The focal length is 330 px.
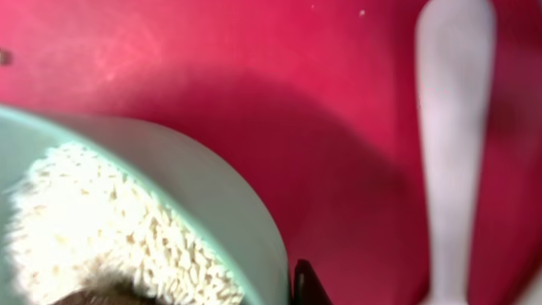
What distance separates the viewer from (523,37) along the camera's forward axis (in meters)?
0.098

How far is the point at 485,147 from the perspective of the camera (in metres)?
0.108

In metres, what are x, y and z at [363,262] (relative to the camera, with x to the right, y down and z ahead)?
(0.036, 0.042, 0.122)

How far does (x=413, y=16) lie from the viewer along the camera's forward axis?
99 mm

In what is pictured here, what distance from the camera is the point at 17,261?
11.3cm

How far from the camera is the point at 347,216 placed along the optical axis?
0.117 meters

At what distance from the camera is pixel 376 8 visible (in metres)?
0.098

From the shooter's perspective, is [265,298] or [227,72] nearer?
[265,298]

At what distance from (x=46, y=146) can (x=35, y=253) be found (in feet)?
0.120

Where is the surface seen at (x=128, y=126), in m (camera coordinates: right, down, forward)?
(-0.044, -0.008, 0.105)

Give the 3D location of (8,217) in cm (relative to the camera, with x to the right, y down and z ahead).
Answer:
(-8.6, 2.1, 11.0)

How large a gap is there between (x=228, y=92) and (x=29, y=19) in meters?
0.063

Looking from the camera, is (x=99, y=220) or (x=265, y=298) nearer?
(x=265, y=298)

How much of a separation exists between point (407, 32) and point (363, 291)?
3.80 inches

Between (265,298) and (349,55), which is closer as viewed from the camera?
(265,298)

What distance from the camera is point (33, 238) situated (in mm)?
111

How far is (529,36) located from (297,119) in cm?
7.8

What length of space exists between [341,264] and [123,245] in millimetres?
77

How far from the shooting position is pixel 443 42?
0.319 feet

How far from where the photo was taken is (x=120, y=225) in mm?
106
